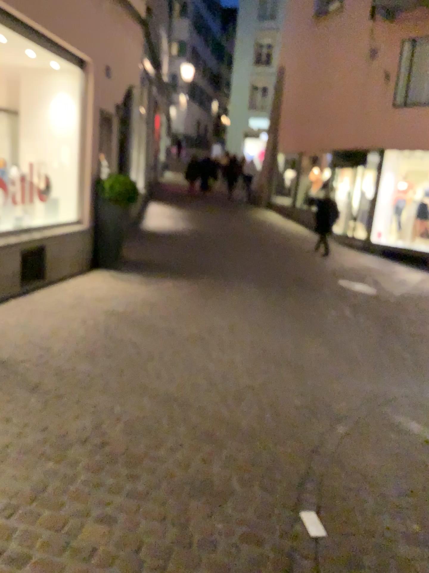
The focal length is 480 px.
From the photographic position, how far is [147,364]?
3.85 m

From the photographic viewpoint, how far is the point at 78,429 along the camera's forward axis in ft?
8.55

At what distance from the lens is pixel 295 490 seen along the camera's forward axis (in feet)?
7.96

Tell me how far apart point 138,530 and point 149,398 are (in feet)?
4.36

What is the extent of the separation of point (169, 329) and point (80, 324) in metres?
0.92

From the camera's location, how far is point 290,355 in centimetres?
489

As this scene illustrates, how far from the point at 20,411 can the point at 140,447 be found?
728 mm

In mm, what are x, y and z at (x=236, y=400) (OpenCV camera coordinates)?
(168, 872, 3479)

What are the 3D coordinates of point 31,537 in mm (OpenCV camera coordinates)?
(-680, 956, 1789)

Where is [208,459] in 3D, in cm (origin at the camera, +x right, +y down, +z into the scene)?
(-3, 95, 256)

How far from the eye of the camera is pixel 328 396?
402 cm

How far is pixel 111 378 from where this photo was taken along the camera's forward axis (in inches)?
135

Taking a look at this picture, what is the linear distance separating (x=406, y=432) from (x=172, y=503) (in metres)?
2.11

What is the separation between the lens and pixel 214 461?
255 centimetres

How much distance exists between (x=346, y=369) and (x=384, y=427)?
1.39 m

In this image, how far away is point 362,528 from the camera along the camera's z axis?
2170 millimetres

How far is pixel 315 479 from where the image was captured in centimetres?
257
